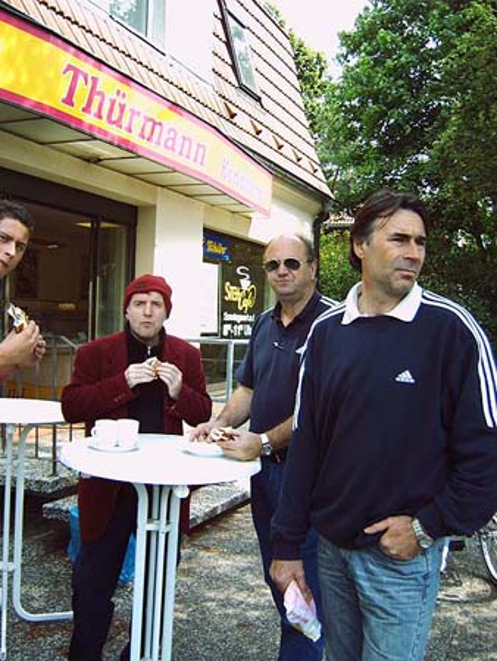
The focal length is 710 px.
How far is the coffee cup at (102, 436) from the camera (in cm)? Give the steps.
Edge pixels: (104, 419), (104, 450)
True span ≈ 11.2 cm
Span in pixels = 450 - 419 = 31 px
Depth = focal length · true span / span in pixels = 710 · 11.2 / 31 = 256.5 cm
